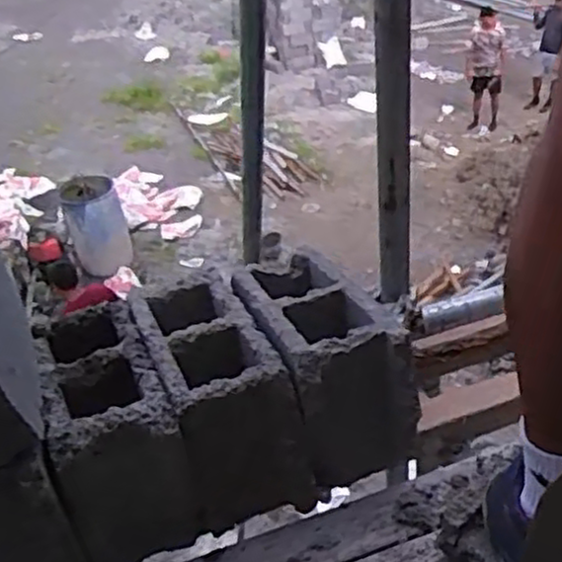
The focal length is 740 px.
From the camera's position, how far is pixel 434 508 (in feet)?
2.554

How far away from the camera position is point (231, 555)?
0.766 metres

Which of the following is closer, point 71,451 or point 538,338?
point 538,338

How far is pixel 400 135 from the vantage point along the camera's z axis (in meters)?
1.025

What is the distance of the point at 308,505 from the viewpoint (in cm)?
79.7

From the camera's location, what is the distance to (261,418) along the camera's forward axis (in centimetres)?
74.9

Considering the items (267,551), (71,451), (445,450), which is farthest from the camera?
(445,450)

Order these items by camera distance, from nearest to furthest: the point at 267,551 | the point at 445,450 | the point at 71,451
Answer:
the point at 71,451 → the point at 267,551 → the point at 445,450

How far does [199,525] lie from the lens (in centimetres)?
78.3

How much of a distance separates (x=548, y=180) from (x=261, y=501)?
20.07 inches

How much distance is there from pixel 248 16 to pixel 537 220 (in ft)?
3.141

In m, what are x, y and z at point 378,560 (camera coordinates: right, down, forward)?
(0.101, 0.291, 0.736)

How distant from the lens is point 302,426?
76.6 cm

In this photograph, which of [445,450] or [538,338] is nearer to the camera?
[538,338]

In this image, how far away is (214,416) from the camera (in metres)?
0.735

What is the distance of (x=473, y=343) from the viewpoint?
1.061 m

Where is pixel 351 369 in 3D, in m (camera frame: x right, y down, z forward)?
(0.074, 0.094, 0.768)

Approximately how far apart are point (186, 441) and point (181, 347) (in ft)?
0.396

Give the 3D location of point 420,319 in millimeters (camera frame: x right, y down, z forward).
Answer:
(218, 61, 1134)

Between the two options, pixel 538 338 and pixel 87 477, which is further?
pixel 87 477

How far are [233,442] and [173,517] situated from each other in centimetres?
10.7

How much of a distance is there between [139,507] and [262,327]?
233 millimetres

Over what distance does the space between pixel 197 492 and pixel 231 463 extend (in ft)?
0.159
